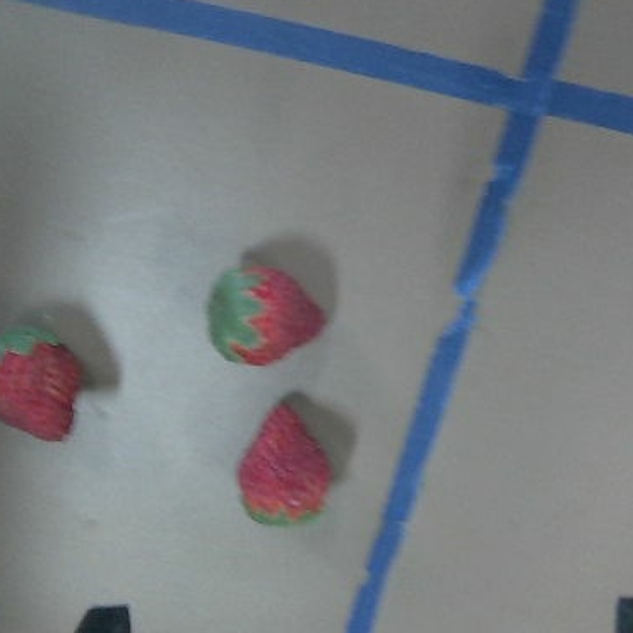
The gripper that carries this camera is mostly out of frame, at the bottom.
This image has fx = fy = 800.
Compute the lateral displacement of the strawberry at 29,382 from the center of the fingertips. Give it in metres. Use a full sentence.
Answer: The sideways correction needed to align the end effector with the strawberry at 29,382 is 0.099 metres left.
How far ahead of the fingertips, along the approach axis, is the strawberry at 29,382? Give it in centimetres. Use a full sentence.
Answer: Ignoring sideways offset, the strawberry at 29,382 is ahead of the fingertips along the tool axis by 8.8 centimetres.
